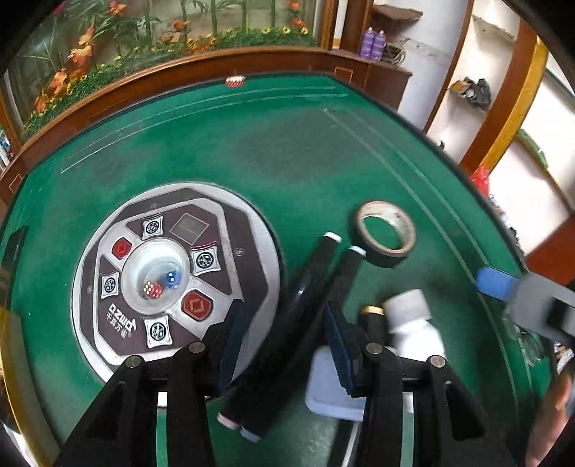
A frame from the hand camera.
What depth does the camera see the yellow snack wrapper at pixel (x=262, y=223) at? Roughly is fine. can't see any yellow snack wrapper
Which has more distance from the camera: the spot at pixel (x=129, y=240) or the spot at pixel (x=273, y=169)? the spot at pixel (x=273, y=169)
Find the distance between the green table at pixel (x=288, y=151) and the camera. Roughly is fine. about 0.23 meters
Give me the direct distance from the round control panel at pixel (x=173, y=277) to the spot at pixel (x=307, y=227). Roughly is fine. about 0.11 meters
For my depth test, please say which of the spot at pixel (x=415, y=152) and the spot at pixel (x=299, y=187) is the farther object. the spot at pixel (x=415, y=152)
